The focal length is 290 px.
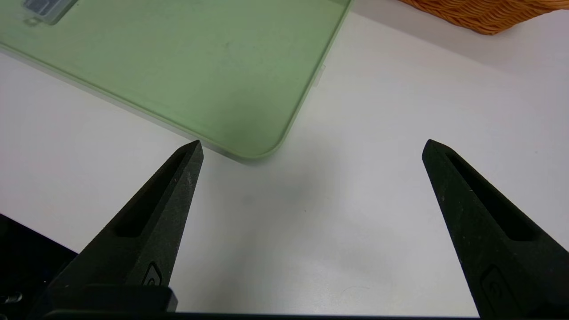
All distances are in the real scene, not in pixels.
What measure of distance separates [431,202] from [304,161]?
13.4 cm

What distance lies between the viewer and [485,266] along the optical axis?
7.4 centimetres

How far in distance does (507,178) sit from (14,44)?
0.550 metres

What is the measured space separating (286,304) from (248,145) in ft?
0.503

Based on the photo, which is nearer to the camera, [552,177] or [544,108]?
[552,177]

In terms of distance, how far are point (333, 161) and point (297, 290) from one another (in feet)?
0.419

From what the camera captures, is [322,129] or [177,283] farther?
[322,129]

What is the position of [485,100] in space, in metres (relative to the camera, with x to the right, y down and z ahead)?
(0.223, -0.070, 0.322)

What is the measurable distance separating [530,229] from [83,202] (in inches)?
12.83

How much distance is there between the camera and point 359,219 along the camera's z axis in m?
0.279

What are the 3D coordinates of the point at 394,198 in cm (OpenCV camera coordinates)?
(10.7, 3.6, 28.6)

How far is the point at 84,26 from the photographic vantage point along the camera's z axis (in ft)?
1.064

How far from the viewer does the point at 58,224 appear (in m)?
0.267

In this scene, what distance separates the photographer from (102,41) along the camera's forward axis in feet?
1.051

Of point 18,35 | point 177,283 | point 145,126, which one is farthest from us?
point 18,35

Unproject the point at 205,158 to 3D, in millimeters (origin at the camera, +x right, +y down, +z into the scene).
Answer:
(-82, -4, 290)

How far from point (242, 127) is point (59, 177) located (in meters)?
0.184

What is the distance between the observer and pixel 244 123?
0.300 meters

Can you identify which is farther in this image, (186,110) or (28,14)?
(28,14)

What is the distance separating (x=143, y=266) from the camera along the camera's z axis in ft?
0.221

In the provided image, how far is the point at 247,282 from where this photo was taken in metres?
0.259

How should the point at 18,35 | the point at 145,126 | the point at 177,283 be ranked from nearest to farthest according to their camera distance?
1. the point at 177,283
2. the point at 145,126
3. the point at 18,35

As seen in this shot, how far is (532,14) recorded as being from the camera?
28.6 centimetres
